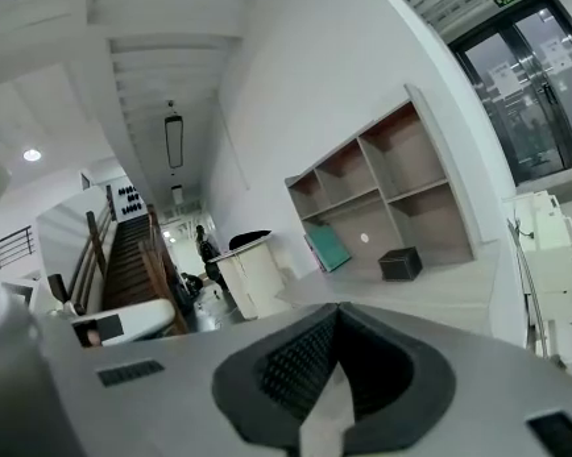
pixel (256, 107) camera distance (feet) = 4.7
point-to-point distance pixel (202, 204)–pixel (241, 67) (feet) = 11.9
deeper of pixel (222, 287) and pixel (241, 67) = pixel (222, 287)
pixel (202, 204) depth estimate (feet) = 15.3
